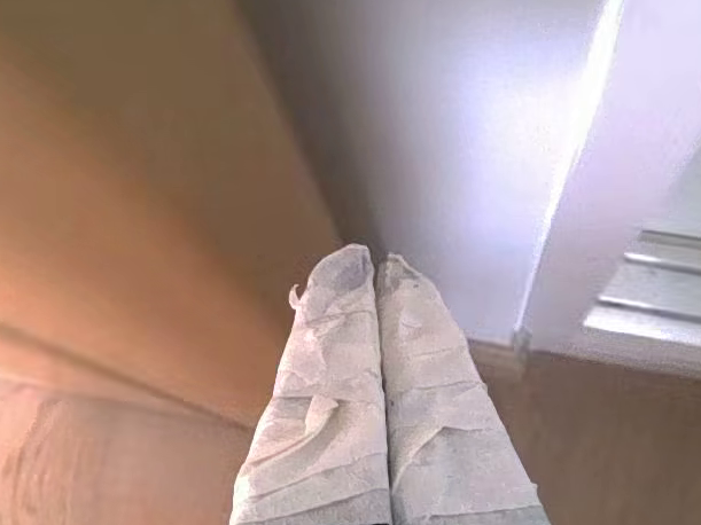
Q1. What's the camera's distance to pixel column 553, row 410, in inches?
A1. Close to 26.5 in.

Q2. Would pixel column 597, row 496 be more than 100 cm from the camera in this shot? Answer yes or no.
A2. no

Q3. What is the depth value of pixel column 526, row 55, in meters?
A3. 0.255 m, roughly.

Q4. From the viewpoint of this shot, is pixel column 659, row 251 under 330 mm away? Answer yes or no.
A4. no

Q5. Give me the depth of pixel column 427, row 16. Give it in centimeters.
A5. 23.6 cm, roughly.

